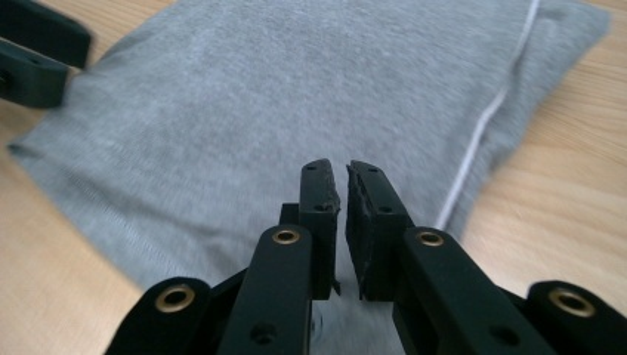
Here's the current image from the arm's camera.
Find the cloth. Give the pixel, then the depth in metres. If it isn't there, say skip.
259,95, 0.18 metres
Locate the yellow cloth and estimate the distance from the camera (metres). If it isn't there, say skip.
skip
